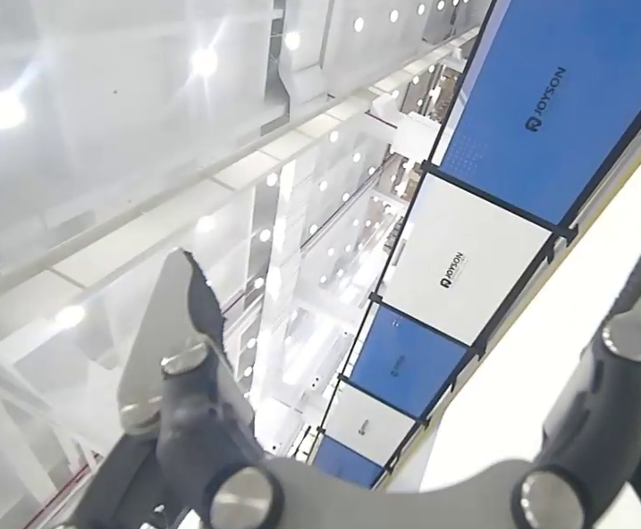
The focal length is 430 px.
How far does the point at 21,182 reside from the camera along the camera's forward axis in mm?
4315

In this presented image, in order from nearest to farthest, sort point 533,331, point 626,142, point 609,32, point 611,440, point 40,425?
point 611,440 → point 533,331 → point 609,32 → point 626,142 → point 40,425

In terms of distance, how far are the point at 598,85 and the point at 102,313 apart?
555.0 centimetres

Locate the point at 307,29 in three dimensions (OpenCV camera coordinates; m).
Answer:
(-0.123, -3.210, 5.358)

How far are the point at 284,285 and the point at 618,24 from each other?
19.351 feet

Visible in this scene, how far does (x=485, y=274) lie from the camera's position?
285.0 cm

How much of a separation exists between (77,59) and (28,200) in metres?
1.413

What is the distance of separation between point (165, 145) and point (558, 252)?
14.295 feet

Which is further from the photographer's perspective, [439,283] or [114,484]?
[439,283]

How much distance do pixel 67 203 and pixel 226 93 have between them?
2.063 m

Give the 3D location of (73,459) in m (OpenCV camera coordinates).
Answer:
(-2.921, 2.375, 6.008)

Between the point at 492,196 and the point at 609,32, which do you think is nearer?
the point at 609,32

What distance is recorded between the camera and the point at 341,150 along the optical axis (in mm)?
6666

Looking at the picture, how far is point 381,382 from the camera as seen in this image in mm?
4212

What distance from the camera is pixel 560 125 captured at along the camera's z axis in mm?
1993

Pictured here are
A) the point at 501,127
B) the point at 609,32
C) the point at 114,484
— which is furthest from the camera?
the point at 501,127

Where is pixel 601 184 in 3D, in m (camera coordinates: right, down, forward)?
(1.668, -0.474, 2.051)

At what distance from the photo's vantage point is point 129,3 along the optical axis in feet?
13.003

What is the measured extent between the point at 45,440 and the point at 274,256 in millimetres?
3410

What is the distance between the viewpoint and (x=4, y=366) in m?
4.781

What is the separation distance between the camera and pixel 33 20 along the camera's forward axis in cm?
365.7

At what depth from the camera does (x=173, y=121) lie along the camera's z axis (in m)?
4.882

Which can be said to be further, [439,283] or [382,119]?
[382,119]
